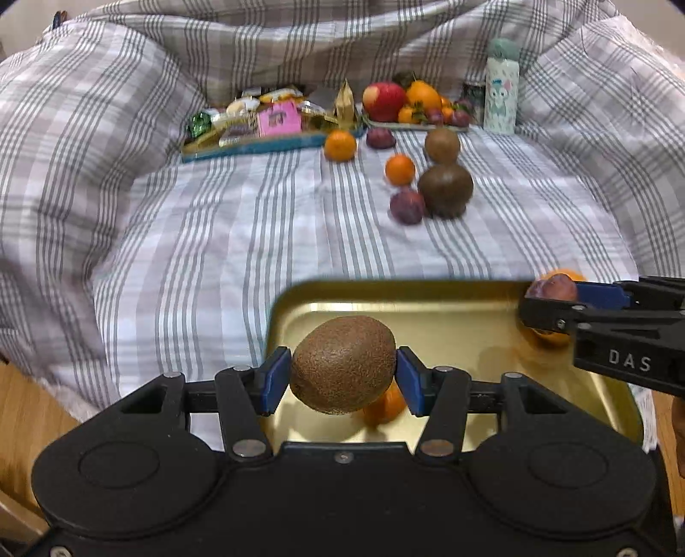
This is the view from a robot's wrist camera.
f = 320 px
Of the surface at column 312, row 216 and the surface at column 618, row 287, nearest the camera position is the surface at column 618, row 287.
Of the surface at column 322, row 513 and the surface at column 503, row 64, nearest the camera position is the surface at column 322, row 513.
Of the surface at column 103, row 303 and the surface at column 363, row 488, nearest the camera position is the surface at column 363, row 488.
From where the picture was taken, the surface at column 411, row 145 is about 465 millimeters away.
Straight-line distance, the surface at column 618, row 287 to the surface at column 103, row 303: 467 millimeters.
